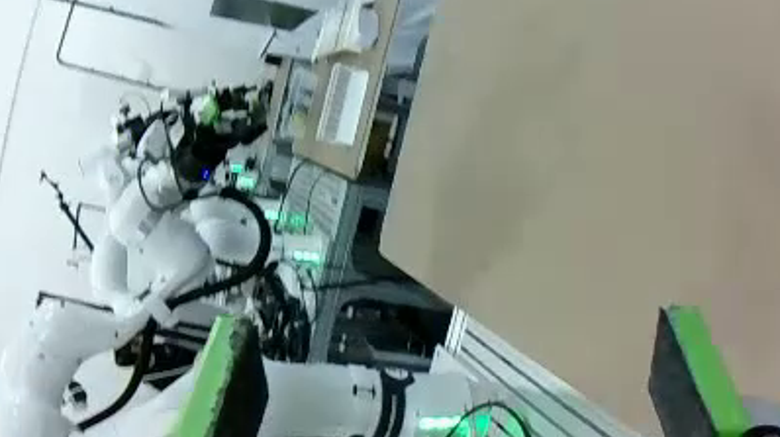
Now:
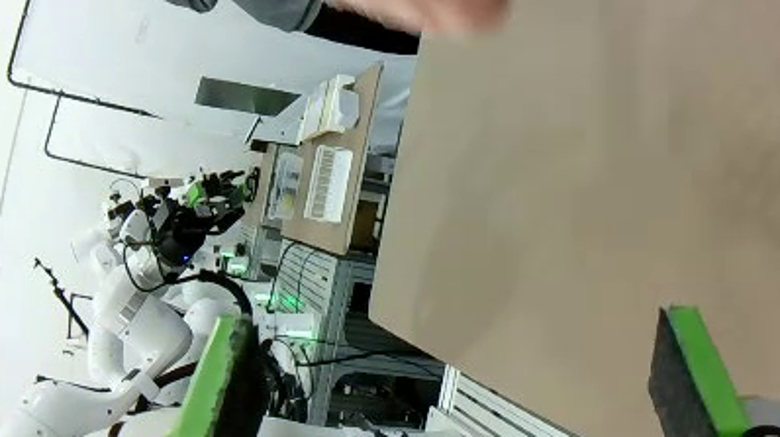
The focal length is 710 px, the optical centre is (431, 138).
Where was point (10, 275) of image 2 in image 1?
[17, 187]
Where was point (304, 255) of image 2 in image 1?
[315, 175]
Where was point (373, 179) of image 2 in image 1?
[387, 99]
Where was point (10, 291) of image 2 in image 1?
[16, 203]
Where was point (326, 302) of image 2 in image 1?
[334, 226]
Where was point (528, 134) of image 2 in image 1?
[559, 75]
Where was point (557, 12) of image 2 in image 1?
out of view
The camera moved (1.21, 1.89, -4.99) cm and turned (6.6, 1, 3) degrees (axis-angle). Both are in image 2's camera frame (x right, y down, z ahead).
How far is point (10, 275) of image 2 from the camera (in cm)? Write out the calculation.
Same point in image 1: (17, 187)
Lens distortion: too large to triangulate
Estimated depth ≈ 391.1 cm
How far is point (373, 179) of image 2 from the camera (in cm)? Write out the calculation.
Same point in image 1: (387, 99)
Lens distortion: small
With the camera's turn undone = (387, 99) rotated by (-6.6, -1, -3) degrees = (375, 184)
Disparity in y = 184 − 179 = 5 px, too small to triangulate
Estimated depth ≈ 229.0 cm
